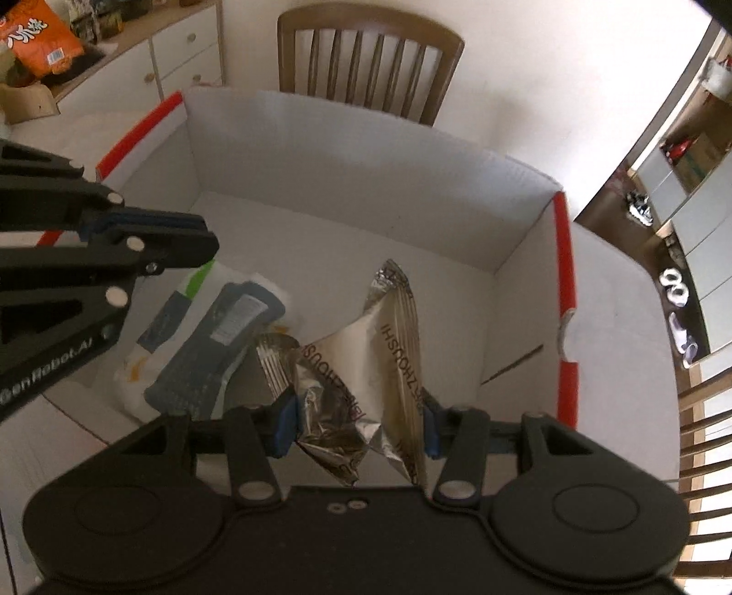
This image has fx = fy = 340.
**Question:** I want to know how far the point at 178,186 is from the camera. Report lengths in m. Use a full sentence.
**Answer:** From the viewpoint of this photo, the point at 178,186 is 0.230 m away.

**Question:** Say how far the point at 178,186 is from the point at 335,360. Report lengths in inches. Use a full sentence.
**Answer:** distance from the point at 178,186 to the point at 335,360 is roughly 8.1 in

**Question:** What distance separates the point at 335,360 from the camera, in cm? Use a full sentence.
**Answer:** The point at 335,360 is at a depth of 12.7 cm.

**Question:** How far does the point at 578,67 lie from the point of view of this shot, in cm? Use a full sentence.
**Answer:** The camera is separated from the point at 578,67 by 57.1 cm.

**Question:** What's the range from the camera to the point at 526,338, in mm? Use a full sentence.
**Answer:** Seen from the camera, the point at 526,338 lies at a depth of 183 mm.

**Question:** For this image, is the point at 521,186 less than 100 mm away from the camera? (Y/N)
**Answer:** N.

